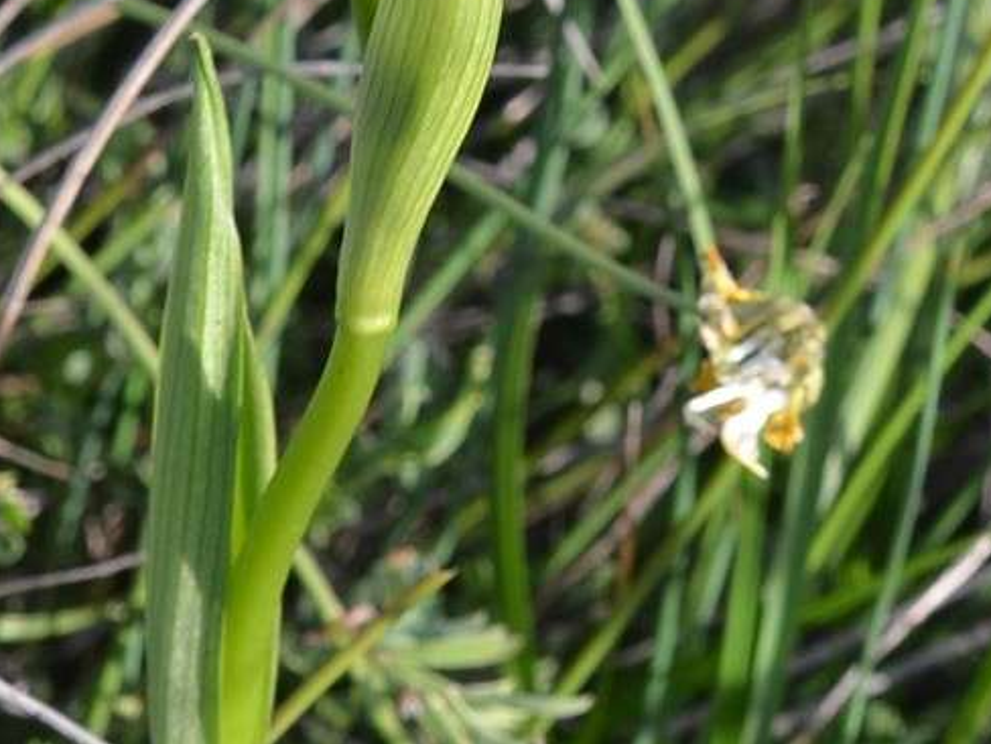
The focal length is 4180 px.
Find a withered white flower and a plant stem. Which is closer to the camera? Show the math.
Withered white flower: at (754, 366), depth: about 37.5 cm
Plant stem: at (277, 568), depth: about 32.2 cm
Depths: 32.2 < 37.5
Answer: plant stem
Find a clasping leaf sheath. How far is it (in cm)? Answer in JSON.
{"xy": [425, 57], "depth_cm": 29.6}
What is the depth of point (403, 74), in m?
0.297
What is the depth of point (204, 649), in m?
0.326
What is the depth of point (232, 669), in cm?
32.5
